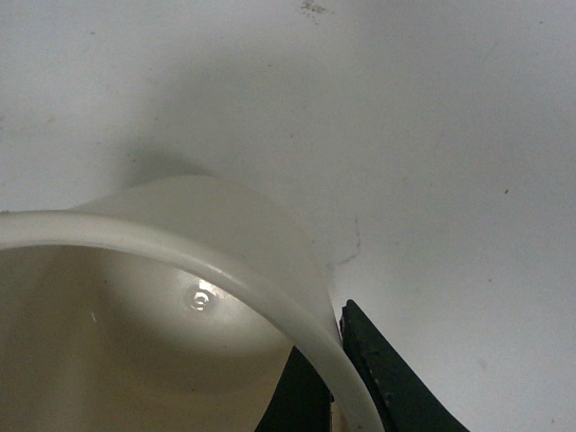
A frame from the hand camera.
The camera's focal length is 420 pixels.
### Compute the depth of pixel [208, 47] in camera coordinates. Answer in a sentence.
It's about 16.1cm away.

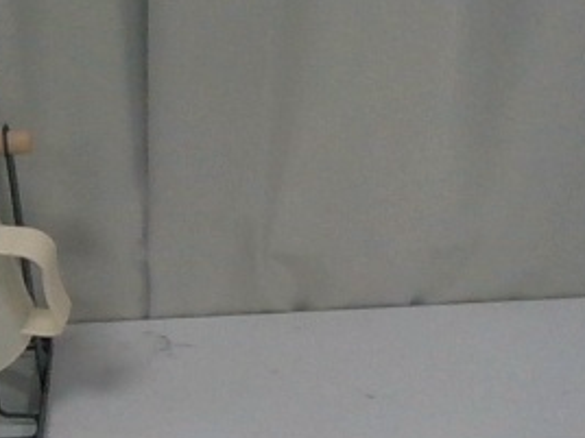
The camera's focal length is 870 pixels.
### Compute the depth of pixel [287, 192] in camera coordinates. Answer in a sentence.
It's about 60.1cm away.

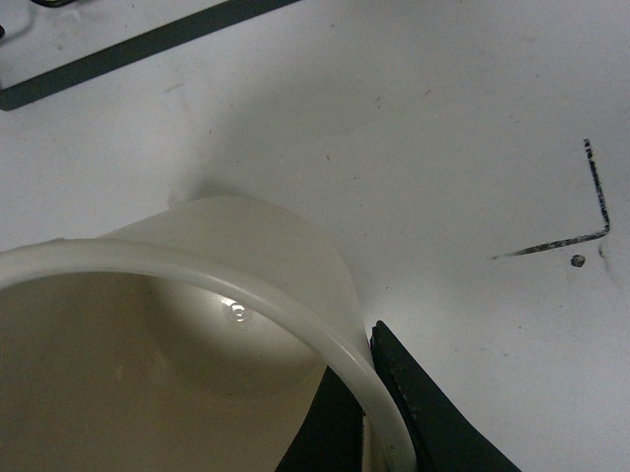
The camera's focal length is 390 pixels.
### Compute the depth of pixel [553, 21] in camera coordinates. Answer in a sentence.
It's about 14.6cm away.

